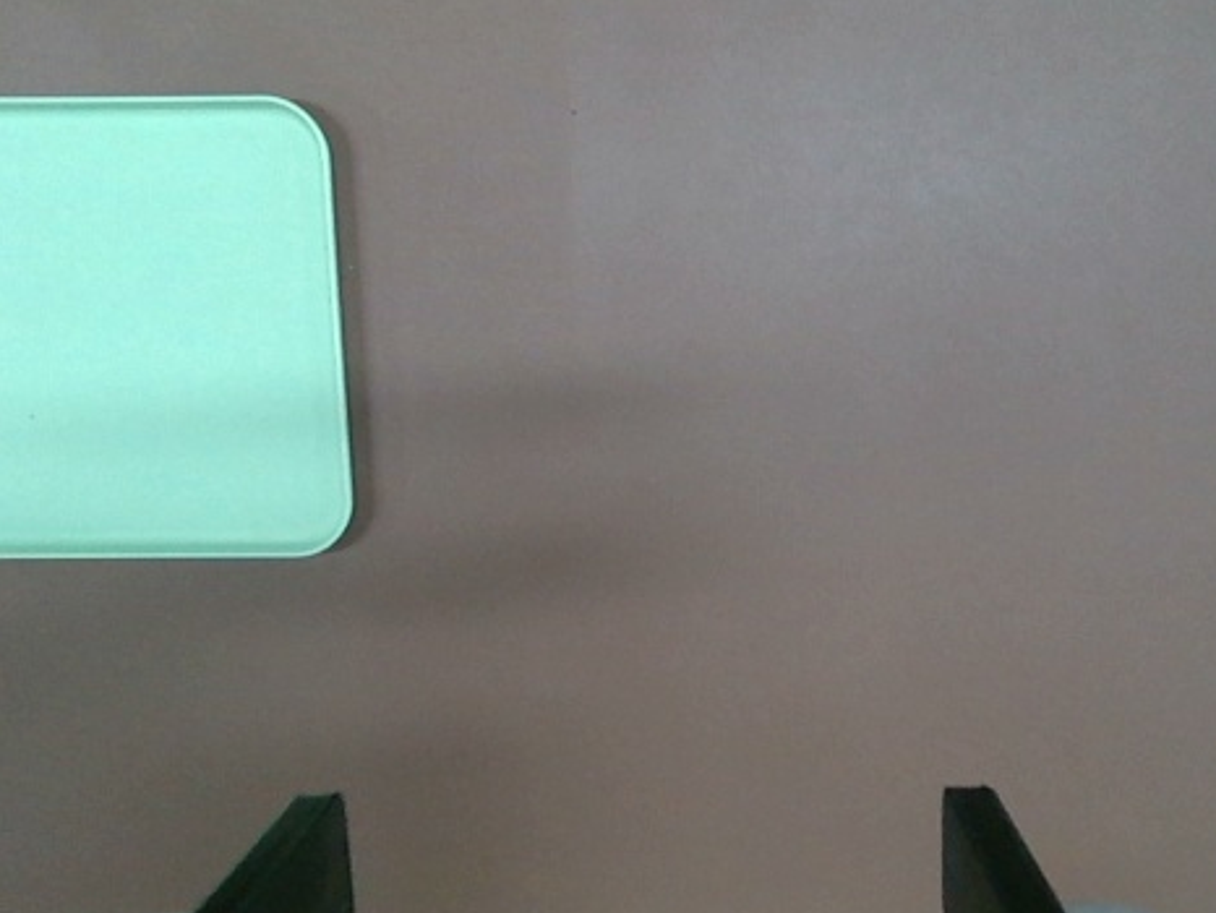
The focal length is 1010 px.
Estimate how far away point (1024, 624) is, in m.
0.621
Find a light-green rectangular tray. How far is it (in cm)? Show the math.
Location: (108, 316)
Endpoints: (108, 100), (112, 554)
Size in pixels = √((112 - 108)² + (554 - 100)²) = 454 px
True size ≈ 26.6 cm
Distance from the camera = focal length · true size / size in pixels = 1010 · 26.6 / 454 = 59.2 cm
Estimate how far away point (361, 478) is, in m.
0.606
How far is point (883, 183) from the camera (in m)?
0.576
